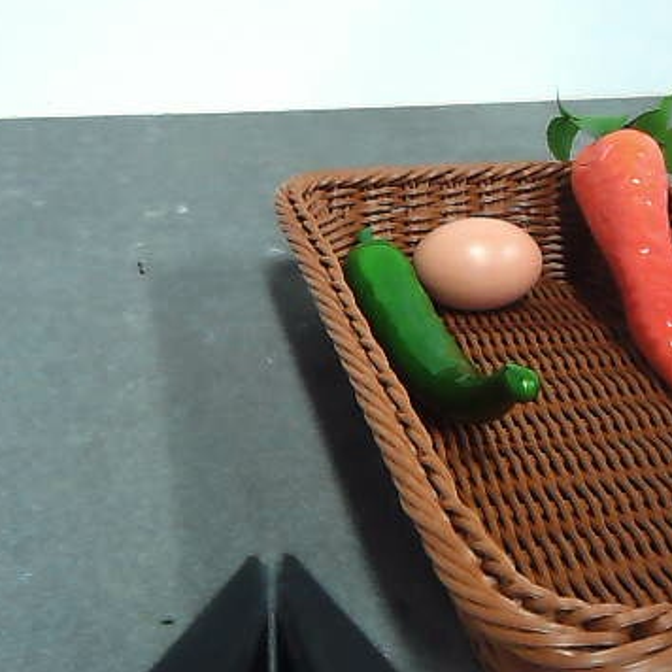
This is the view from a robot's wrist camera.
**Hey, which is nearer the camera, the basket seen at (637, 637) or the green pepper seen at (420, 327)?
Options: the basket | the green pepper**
the basket

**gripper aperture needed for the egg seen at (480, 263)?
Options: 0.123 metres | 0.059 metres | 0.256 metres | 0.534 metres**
0.059 metres

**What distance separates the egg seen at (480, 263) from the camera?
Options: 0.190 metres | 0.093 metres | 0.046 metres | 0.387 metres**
0.387 metres

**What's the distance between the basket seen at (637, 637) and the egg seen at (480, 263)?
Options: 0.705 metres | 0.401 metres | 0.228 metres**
0.228 metres

